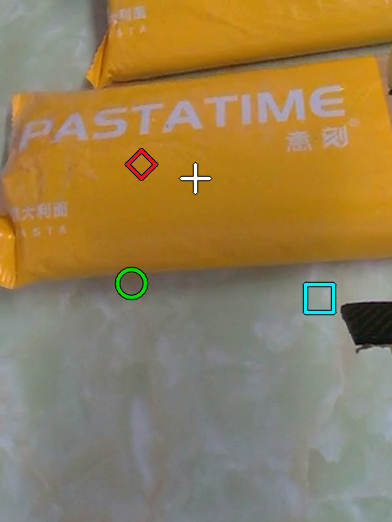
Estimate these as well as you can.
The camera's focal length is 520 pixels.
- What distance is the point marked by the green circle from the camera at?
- 212 mm
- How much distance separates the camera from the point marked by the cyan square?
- 196 mm
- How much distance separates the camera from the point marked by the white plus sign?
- 187 mm
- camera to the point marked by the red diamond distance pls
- 192 mm
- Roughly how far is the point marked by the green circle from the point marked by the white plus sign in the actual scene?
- 53 mm
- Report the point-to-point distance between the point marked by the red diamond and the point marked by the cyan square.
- 84 mm
